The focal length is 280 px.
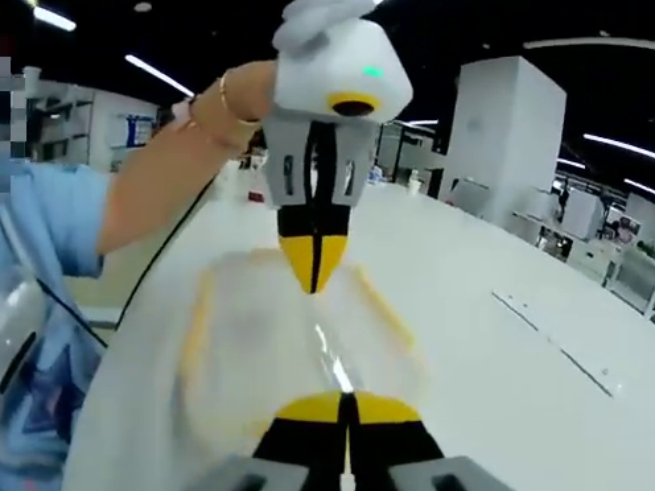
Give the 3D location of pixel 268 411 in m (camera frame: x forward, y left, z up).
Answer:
(0.180, 0.047, -0.123)

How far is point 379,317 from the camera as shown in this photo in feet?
1.06

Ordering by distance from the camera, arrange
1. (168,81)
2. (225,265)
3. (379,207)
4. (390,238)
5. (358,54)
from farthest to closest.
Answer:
1. (168,81)
2. (379,207)
3. (390,238)
4. (225,265)
5. (358,54)

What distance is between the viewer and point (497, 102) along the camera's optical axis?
238.7cm

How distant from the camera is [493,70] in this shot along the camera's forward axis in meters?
2.35

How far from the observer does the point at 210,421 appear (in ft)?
0.53

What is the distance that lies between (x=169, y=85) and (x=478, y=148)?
18.168 feet

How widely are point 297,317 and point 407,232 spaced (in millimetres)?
487

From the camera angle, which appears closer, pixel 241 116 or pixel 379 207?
pixel 241 116

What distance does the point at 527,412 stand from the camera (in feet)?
0.58

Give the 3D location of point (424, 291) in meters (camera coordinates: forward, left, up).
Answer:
(0.405, -0.149, -0.069)

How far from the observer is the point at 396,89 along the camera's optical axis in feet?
0.40

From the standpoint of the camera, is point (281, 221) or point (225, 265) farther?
point (225, 265)

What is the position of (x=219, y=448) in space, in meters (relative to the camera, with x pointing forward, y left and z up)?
(0.141, 0.077, -0.134)

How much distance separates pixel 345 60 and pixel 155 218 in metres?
0.29

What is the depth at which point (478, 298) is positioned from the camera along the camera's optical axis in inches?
15.77

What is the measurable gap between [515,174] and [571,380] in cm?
293.4

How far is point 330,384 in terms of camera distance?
0.707ft

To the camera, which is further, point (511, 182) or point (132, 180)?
point (511, 182)

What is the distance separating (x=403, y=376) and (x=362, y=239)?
39.8 centimetres

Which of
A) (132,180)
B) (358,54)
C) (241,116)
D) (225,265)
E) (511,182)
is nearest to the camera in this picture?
(358,54)

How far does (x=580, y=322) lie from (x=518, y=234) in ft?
8.89

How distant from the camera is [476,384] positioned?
0.722ft
